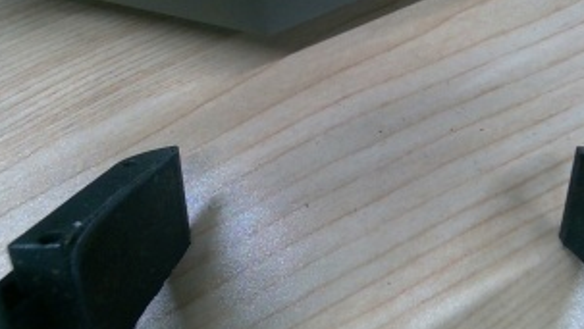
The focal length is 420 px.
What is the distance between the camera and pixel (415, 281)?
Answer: Around 12.8 cm.
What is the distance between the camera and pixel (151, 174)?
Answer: Around 8.5 cm.
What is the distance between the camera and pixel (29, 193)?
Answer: Around 15.1 cm.
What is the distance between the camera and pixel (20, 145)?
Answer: Around 15.9 cm.
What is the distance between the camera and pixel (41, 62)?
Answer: Around 17.7 cm.
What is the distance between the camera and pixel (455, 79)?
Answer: Around 15.9 cm.
